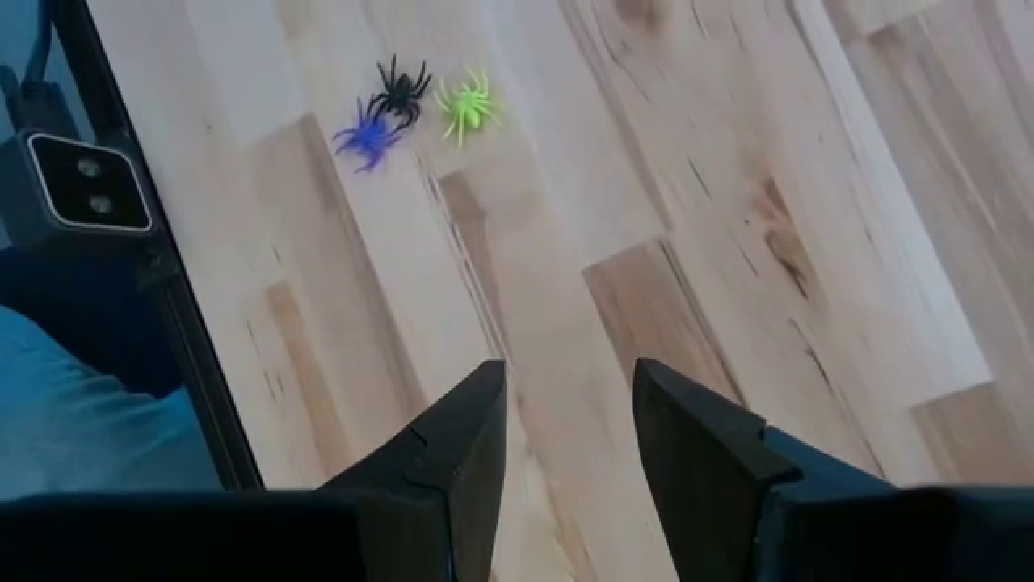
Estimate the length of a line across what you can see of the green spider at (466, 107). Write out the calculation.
Real span ~ 2.2 cm
Endpoints: (446, 114), (492, 99)
Span in the image = sqrt((492 - 446)**2 + (114 - 99)**2) = 48 px
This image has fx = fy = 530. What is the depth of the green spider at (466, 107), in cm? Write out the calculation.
Depth = focal length * real span / span in the image = 530 * 2.2 / 48 = 24.3 cm
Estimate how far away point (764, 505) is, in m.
0.058
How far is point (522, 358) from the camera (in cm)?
23.6
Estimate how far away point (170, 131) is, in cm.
26.6
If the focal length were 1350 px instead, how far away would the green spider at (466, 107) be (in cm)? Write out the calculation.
Depth = focal length * real span / span in the image = 1350 * 2.2 / 48 = 61.9 cm
